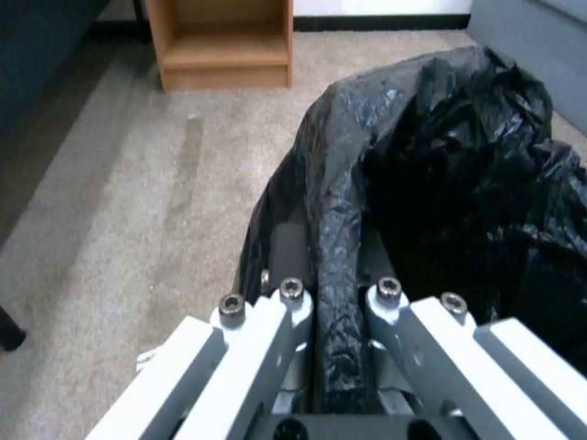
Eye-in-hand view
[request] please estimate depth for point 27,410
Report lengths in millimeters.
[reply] 389 mm
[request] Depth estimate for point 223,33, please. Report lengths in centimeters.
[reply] 102.6 cm
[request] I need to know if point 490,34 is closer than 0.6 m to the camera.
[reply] No
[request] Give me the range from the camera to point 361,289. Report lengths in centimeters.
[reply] 9.6 cm
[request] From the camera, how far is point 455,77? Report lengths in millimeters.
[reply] 149 mm
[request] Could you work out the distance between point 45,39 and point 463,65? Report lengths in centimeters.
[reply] 71.5 cm
